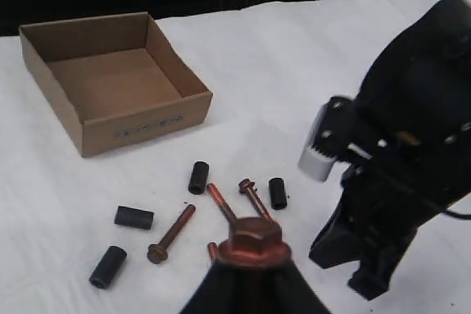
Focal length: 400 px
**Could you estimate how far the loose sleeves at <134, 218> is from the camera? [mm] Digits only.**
374

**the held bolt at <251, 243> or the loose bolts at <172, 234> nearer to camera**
held bolt

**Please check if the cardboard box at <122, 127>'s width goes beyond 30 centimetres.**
no

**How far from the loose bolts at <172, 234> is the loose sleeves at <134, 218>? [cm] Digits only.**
3.8

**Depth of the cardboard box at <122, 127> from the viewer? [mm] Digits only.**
402

